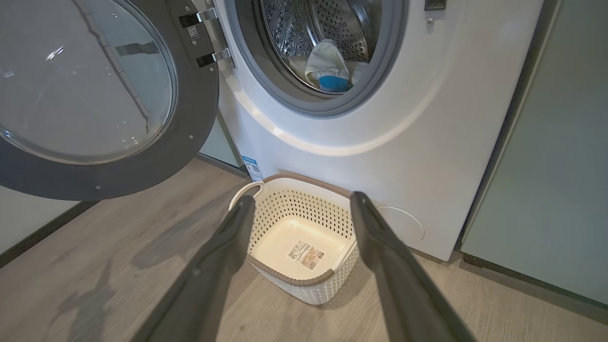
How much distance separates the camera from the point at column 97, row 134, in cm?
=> Estimated at 39.7 centimetres.
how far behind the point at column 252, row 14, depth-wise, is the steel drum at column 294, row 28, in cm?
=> That's about 18.3 centimetres.
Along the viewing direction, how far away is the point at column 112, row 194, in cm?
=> About 45.5 centimetres from the camera.
